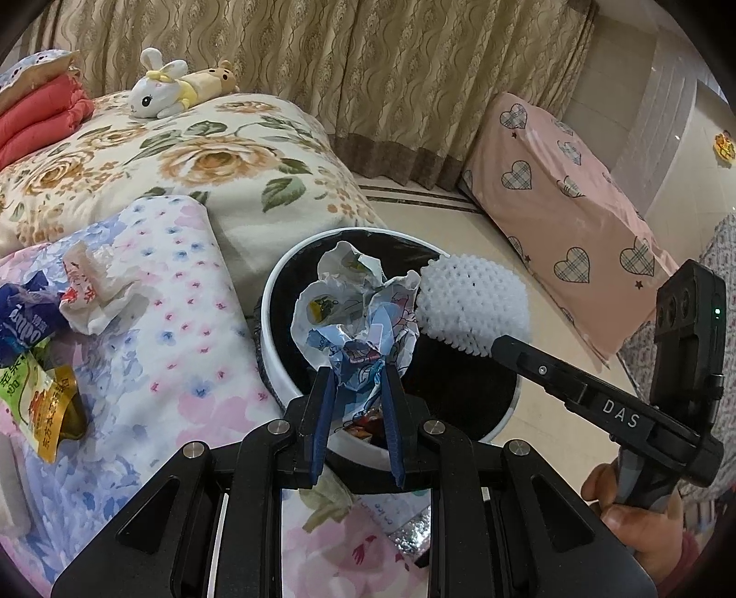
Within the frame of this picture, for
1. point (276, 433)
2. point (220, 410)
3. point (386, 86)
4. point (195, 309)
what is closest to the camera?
point (276, 433)

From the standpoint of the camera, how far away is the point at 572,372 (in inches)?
4.20

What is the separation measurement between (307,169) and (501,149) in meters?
1.50

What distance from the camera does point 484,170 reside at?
1.47 metres

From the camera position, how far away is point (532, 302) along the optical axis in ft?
3.88

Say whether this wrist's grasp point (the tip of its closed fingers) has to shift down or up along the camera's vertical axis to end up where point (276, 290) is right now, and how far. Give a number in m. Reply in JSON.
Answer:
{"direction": "up", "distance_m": 0.043}

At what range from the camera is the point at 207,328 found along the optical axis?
18.9 cm

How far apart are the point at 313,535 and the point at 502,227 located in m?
1.69

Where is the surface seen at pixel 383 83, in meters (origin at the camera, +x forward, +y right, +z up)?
(1.160, 0.156, 1.143)

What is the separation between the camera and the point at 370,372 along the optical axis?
11.7 centimetres

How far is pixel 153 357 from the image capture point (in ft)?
0.53

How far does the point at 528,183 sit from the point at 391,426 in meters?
1.61

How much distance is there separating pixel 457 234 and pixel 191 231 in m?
1.37

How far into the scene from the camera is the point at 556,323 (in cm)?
112.8

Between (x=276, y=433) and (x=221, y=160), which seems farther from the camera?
(x=221, y=160)

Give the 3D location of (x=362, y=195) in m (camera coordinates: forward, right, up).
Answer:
(0.481, 0.015, 0.190)

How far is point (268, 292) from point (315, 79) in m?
1.36

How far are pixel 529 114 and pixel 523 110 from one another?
0.04 meters

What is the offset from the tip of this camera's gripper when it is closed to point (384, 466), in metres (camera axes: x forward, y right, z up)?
(0.008, 0.017, -0.056)

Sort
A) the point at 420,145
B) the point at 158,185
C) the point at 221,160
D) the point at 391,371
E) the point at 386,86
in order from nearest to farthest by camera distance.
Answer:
the point at 391,371
the point at 158,185
the point at 221,160
the point at 386,86
the point at 420,145

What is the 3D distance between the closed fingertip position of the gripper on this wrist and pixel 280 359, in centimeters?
4.2

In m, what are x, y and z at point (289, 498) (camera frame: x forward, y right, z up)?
(0.127, -0.036, -0.109)

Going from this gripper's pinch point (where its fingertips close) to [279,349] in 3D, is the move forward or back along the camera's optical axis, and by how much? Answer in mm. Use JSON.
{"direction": "forward", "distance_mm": 21}

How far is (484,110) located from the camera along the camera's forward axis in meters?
1.31

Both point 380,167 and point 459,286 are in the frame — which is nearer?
point 459,286

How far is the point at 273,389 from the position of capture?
0.540 ft

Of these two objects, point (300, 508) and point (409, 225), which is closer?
point (300, 508)
